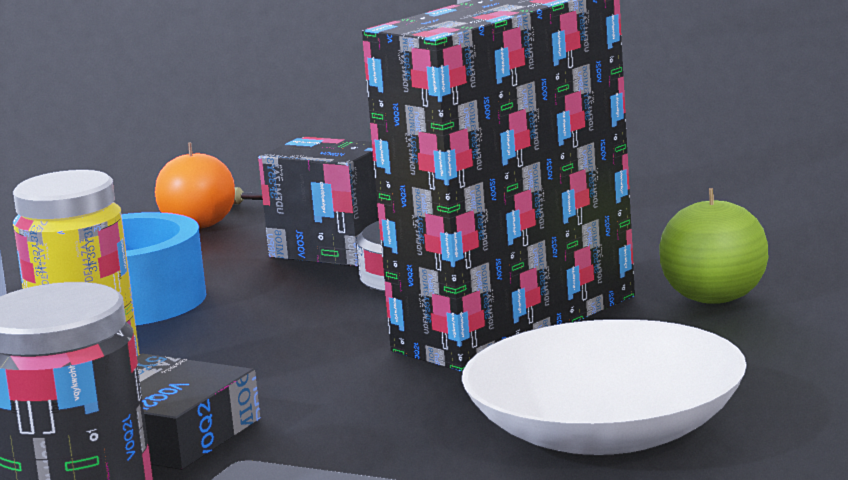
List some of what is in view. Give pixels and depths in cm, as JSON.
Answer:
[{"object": "bowl", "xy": [604, 384], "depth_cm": 120.6}]

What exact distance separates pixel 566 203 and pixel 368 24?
1.005 meters

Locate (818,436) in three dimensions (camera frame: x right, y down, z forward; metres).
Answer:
(0.211, 0.105, 1.130)

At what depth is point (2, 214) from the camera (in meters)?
1.674

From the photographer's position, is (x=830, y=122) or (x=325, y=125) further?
(x=325, y=125)

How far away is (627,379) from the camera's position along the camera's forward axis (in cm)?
120.6

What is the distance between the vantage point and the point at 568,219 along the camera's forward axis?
130.9 centimetres

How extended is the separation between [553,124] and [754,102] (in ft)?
1.899

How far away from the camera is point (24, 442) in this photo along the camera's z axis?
3.499ft

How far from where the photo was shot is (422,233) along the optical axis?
1.255 m

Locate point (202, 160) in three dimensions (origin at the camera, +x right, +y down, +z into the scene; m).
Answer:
(-0.165, -0.059, 1.575)

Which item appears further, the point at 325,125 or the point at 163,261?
the point at 325,125

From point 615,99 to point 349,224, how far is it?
236 mm

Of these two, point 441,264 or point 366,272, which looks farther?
point 366,272

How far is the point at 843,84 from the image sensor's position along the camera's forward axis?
1.858 meters

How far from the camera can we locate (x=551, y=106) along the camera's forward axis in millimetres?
1281

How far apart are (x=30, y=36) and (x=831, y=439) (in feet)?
4.728

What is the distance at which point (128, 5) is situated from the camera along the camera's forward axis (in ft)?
8.190
